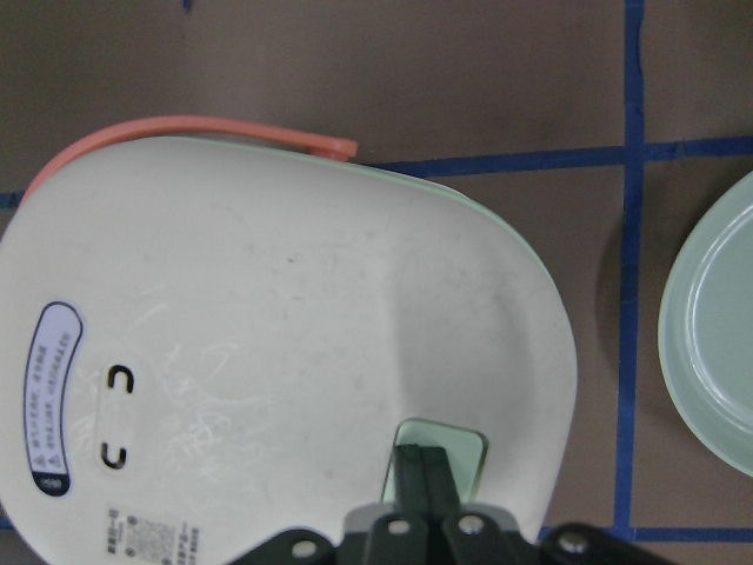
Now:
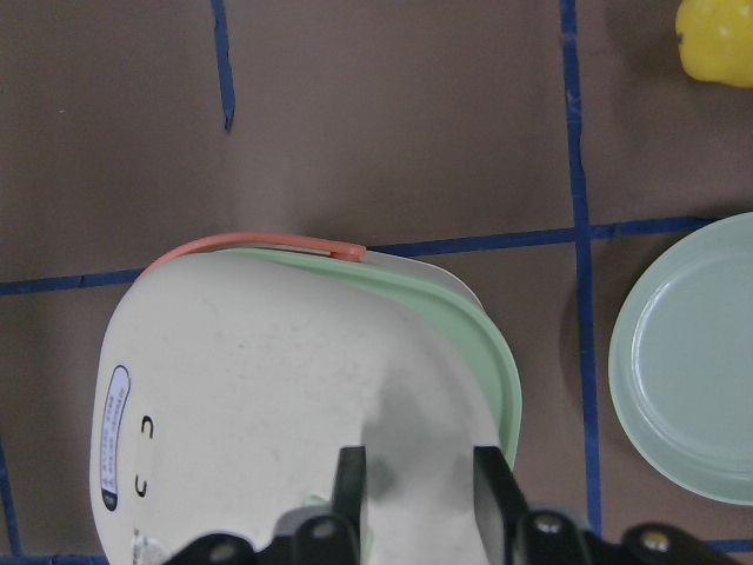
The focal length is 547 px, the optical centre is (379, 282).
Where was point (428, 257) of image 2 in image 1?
[440, 178]
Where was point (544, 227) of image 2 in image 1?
[586, 144]
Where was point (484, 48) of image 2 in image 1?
out of view
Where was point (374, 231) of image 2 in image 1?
[371, 144]
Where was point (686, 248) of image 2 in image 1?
out of view
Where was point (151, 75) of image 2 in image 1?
out of view
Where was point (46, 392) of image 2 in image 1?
out of view
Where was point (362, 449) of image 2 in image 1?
moved
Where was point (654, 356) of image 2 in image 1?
[715, 309]
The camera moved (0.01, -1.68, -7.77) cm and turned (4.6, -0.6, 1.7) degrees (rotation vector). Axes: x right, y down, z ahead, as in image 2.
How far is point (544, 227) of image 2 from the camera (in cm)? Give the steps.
Match in image 1: (586, 144)
Lens distortion: small
Without the rotation = (586, 144) rotated by (-4.6, 0.6, -1.7) degrees = (585, 183)
Disparity in y = 183 - 227 = -44 px
Pixels from centre = 183 - 282 = -99 px
Depth = (focal length * move down - pixels from centre * move ahead) / disparity = (547 * (-1.68) - (-99) * (-7.77)) / (-44) = (-918.96 - 769.23) / (-44) = -1688.19 / (-44) = 38.4 cm
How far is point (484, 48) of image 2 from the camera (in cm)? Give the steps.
Match in image 1: out of view, so can't triangulate
Depth by eye ~ 37.8 cm
